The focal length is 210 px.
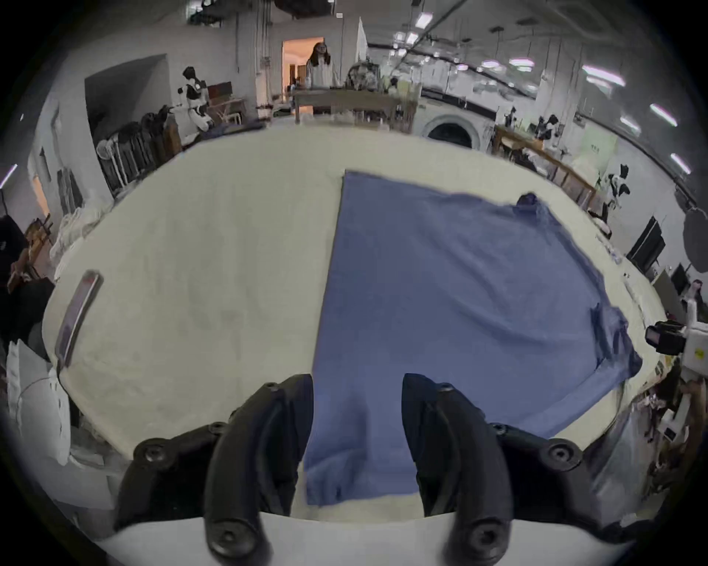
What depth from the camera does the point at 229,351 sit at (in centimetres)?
16.3

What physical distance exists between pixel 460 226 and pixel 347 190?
20.2 centimetres

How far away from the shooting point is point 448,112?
990 mm

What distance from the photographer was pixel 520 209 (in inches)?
14.63

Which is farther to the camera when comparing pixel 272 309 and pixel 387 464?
pixel 272 309

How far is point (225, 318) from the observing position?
181 millimetres

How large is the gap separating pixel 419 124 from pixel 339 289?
1.46m

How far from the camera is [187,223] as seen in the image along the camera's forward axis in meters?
0.26

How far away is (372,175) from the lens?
38.2 centimetres

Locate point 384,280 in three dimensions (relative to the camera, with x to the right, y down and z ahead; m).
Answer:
(0.034, -0.003, 0.232)

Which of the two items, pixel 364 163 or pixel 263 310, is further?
pixel 364 163

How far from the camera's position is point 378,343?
0.19m

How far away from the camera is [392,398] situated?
0.16 meters

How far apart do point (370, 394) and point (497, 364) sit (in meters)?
0.14

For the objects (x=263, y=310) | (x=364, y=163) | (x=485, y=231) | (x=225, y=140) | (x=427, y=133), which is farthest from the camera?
(x=427, y=133)

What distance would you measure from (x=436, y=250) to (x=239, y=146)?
25.89 inches

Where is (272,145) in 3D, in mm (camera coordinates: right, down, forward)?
(-245, -414, 509)

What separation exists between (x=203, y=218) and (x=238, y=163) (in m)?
0.24

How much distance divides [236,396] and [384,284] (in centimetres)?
18.3

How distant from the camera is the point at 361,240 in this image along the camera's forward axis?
26.7cm

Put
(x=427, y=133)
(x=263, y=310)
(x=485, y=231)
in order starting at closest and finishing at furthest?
(x=263, y=310) → (x=485, y=231) → (x=427, y=133)

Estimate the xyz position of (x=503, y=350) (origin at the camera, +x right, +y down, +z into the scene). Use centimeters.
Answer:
(16.7, 7.5, 19.0)
